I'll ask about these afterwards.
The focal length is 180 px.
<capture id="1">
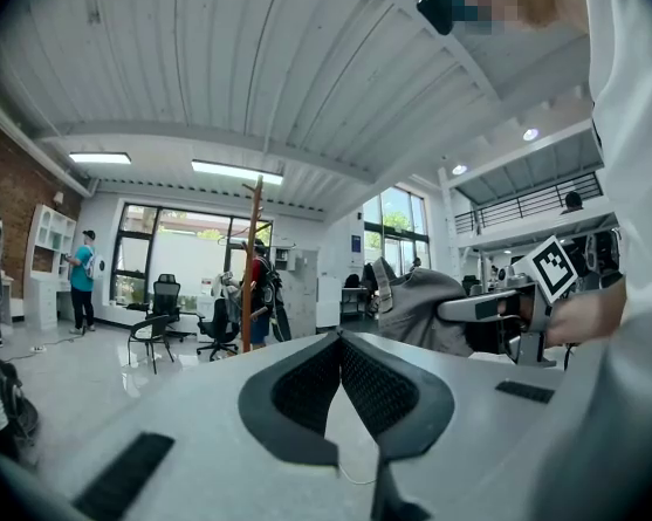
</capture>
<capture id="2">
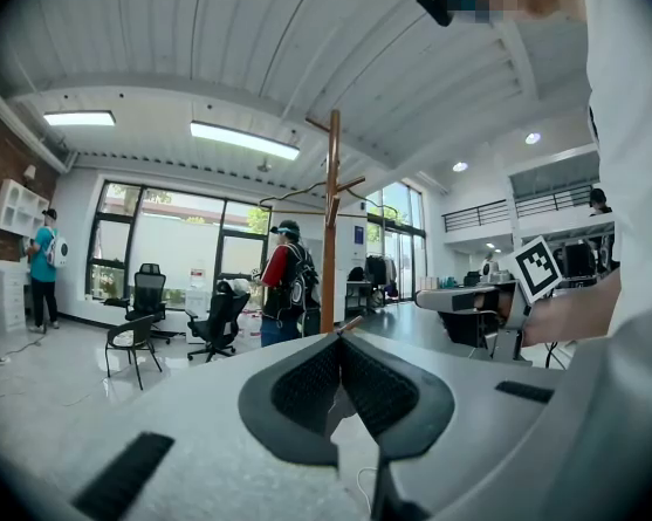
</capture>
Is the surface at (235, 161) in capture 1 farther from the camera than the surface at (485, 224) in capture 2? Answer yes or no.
no
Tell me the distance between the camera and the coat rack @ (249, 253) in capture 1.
0.76 m
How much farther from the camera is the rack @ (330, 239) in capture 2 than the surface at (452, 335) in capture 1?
0.25 m
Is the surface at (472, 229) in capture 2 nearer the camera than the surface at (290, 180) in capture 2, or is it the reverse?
the surface at (290, 180) in capture 2
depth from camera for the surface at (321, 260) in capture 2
3.22 m
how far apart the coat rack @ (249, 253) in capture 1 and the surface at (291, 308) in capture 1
2.68 m
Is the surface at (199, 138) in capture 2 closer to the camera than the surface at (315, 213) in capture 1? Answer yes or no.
yes
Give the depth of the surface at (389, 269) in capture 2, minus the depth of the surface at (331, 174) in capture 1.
2.13 m
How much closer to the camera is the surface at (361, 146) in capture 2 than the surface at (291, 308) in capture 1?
1.32 m
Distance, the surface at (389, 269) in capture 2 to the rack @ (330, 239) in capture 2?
4.29 m
